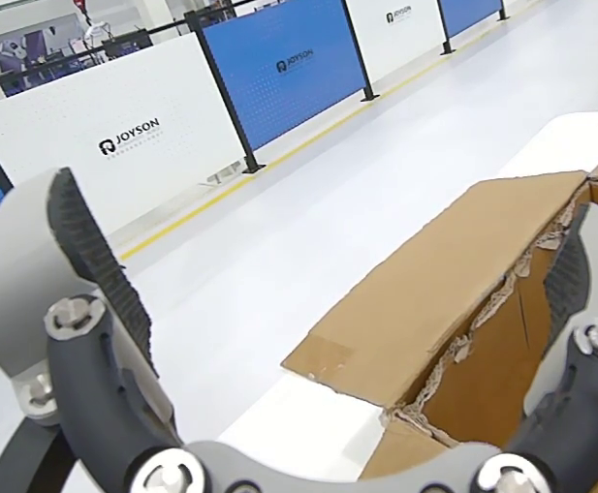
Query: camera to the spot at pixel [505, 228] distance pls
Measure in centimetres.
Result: 38.9 centimetres
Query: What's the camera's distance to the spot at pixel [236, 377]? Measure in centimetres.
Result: 164.5 centimetres
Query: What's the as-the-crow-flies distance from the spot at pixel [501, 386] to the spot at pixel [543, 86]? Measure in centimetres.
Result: 318.5 centimetres
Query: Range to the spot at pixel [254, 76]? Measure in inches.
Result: 124.4 inches
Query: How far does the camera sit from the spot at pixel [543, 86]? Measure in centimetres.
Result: 292.1 centimetres
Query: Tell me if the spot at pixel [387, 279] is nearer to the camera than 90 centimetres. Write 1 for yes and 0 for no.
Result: 1
